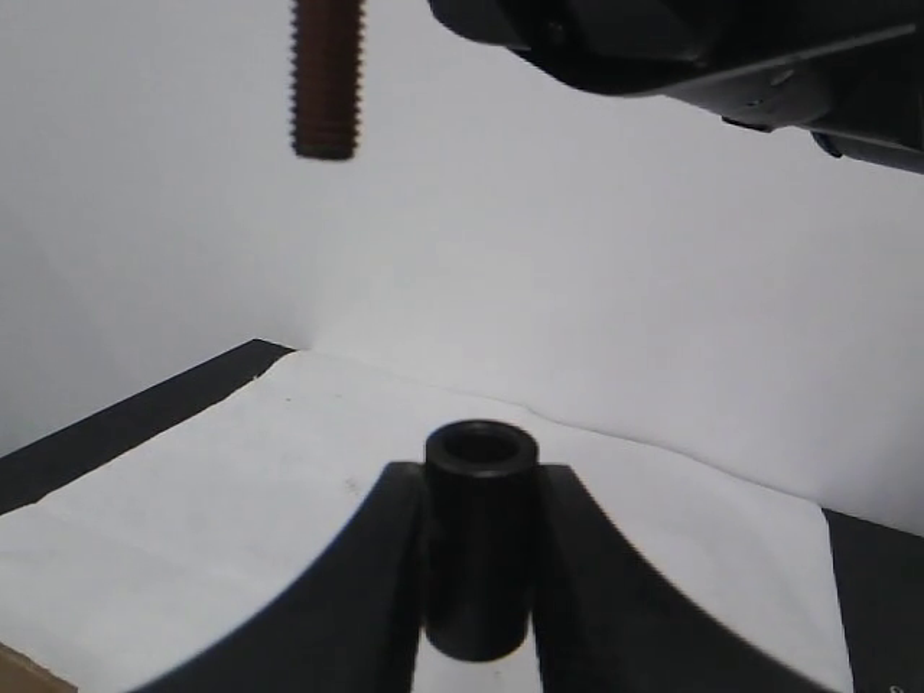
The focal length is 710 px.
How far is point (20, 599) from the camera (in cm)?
44.9
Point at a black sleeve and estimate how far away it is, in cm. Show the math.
Pixel: (480, 555)
Opposite edges: (482, 420), (484, 661)
Size in pixels = √((484 − 482)² + (661 − 420)²) = 241 px
Physical size ≈ 3.6 cm
Depth = focal length × physical size / size in pixels = 710 × 3.6 / 241 = 10.6 cm
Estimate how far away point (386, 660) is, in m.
0.08
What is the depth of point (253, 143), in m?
0.78
